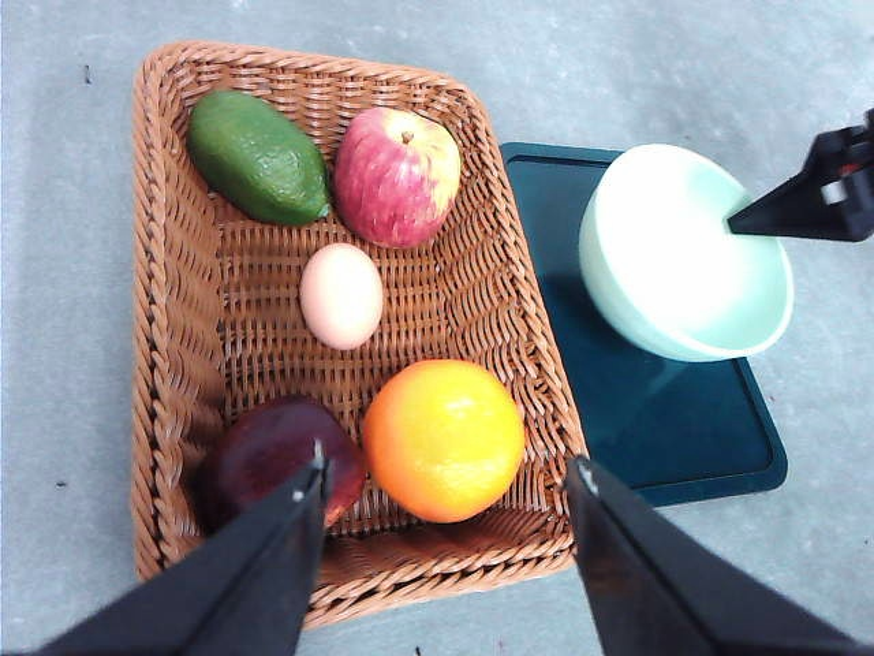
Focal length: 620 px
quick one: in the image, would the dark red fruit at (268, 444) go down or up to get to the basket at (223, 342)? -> Up.
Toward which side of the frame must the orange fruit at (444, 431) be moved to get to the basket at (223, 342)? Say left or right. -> Left.
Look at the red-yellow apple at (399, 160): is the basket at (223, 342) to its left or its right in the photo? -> Left.
